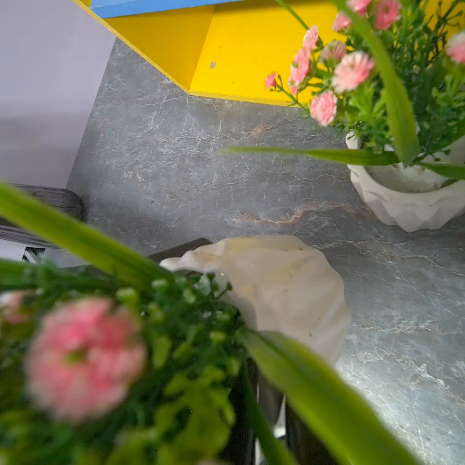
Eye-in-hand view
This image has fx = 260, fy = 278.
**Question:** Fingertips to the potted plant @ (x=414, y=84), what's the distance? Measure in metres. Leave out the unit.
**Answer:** 0.107

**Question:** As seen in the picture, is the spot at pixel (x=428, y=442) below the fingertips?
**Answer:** yes

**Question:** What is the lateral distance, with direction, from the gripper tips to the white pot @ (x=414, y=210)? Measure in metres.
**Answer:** 0.092 right

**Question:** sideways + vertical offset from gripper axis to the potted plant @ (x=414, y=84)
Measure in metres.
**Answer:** 0.049 right and 0.088 up

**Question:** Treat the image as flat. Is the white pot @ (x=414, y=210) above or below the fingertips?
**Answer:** above

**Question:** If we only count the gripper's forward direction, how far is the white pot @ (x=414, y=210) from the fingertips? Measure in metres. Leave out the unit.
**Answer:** 0.090

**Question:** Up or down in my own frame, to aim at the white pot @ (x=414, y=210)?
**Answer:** up

